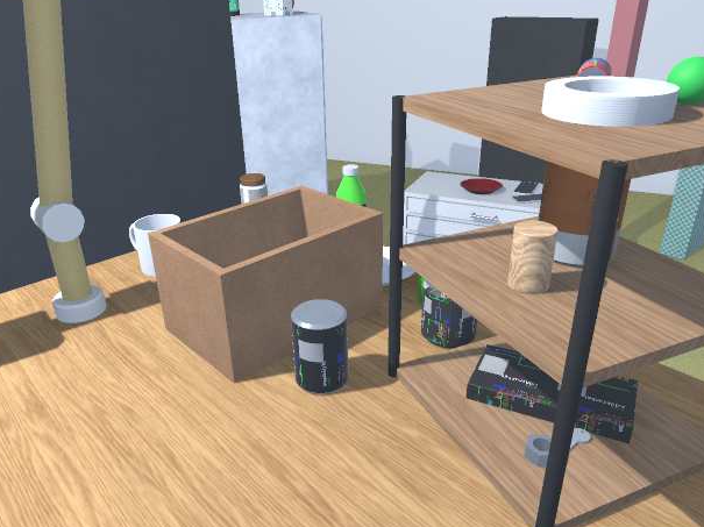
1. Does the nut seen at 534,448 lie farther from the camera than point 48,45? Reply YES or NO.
NO.
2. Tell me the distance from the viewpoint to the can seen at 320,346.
About 74.6cm.
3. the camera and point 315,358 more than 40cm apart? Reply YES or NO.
YES.
